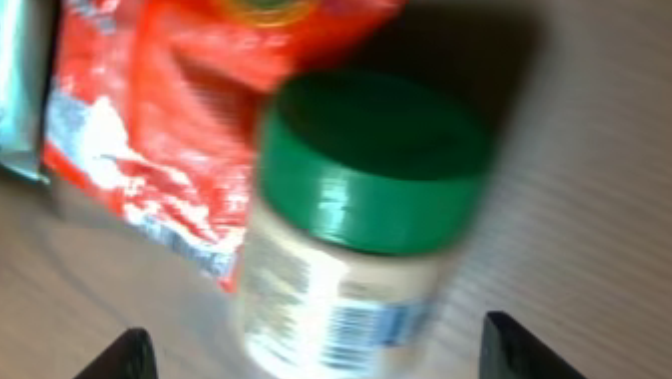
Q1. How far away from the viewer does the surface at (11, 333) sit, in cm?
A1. 35.7 cm

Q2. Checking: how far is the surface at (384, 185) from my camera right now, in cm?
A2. 16.6 cm

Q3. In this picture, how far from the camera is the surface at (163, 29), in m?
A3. 0.188 m

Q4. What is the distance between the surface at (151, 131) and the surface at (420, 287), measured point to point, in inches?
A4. 4.1 in

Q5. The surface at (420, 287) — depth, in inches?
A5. 7.2 in

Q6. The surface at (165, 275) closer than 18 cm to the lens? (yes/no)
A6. no

